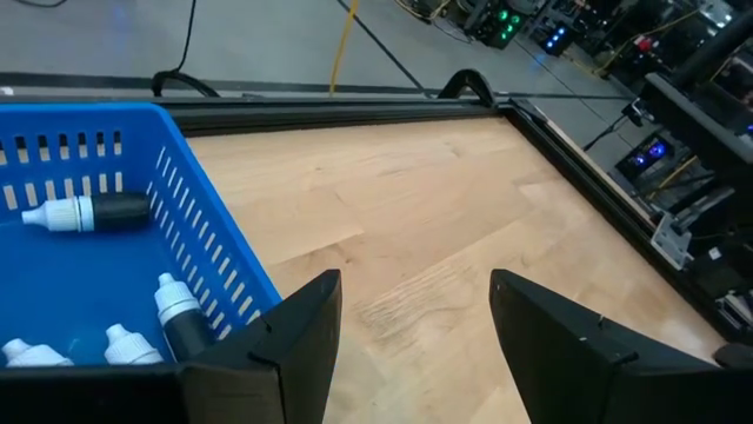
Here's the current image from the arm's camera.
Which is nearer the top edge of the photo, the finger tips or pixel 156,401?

The finger tips

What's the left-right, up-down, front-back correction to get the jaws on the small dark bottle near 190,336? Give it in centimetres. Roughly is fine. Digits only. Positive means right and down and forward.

(-9, +5, +4)

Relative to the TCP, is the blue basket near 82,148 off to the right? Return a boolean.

False

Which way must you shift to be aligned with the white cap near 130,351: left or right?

left

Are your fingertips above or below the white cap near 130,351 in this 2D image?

Above

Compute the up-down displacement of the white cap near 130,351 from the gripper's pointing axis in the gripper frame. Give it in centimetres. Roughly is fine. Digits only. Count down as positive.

+5

